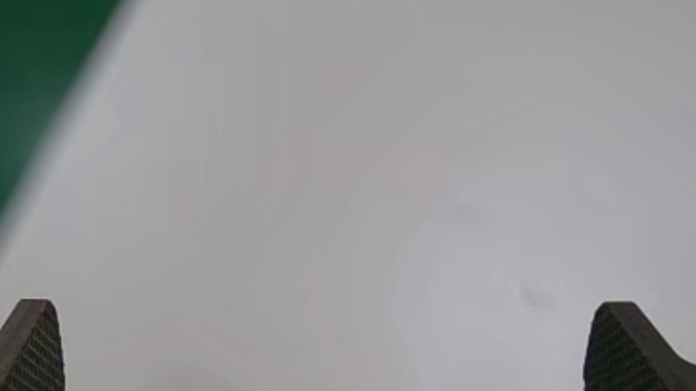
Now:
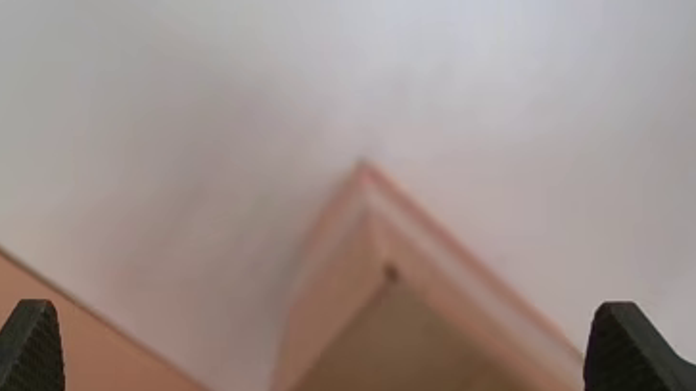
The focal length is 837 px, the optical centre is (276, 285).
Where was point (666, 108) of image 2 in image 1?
out of view
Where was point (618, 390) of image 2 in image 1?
on the gripper
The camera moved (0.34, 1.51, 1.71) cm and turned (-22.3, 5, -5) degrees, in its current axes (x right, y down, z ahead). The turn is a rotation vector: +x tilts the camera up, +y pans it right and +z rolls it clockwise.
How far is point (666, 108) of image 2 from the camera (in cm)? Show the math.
Same point in image 1: out of view, so can't triangulate
Depth ≈ 42.4 cm
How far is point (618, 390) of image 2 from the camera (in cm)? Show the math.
Same point in image 1: it moves with the camera, so can't triangulate
Depth ≈ 14.7 cm
